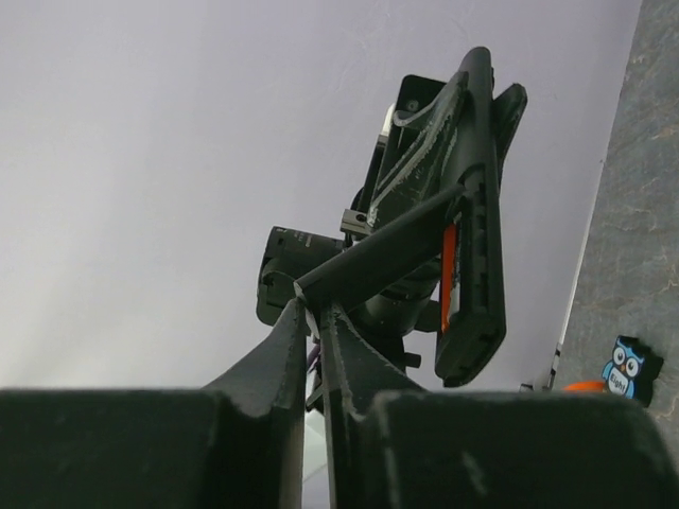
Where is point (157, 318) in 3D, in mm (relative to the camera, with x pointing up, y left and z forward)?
(-103, 291, 719)

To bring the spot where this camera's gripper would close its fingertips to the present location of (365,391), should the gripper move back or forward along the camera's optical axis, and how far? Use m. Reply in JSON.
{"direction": "back", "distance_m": 0.072}

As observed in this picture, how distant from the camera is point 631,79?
568 millimetres

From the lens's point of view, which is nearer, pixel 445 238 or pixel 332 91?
pixel 445 238

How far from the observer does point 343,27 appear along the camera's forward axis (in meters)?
0.653

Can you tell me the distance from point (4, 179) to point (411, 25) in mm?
653

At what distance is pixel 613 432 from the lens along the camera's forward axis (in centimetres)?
3.4

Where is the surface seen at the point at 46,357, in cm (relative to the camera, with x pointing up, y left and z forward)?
(-17.0, 48.4, 72.9)

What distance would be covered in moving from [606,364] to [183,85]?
2.144 feet

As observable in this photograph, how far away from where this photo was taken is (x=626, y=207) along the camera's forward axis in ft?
1.763

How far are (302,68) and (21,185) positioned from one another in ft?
1.532

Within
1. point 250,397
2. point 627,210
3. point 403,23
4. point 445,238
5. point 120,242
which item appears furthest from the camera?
point 120,242

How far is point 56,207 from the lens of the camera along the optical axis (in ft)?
2.260

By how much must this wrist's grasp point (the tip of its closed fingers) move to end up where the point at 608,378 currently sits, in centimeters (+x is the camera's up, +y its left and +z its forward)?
(-11.4, -29.2, 34.5)

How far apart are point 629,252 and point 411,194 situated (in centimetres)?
42.2

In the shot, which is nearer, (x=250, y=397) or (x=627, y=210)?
(x=250, y=397)

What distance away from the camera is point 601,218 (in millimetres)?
585

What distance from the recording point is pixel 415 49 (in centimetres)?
65.8

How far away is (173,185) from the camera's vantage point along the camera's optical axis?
0.686 m

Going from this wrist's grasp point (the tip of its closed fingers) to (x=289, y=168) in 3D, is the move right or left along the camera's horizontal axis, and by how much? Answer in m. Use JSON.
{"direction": "left", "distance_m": 0.068}

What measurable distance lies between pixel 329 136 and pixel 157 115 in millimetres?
258

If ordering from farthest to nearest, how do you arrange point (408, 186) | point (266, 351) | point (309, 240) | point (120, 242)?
point (120, 242) > point (309, 240) > point (408, 186) > point (266, 351)

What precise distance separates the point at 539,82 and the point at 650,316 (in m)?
0.365

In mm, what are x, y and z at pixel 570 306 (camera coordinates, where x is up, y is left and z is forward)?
(-76, -330, 670)

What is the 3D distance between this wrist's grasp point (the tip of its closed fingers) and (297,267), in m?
0.163

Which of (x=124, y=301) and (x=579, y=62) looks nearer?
(x=579, y=62)

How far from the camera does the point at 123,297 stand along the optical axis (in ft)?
2.339
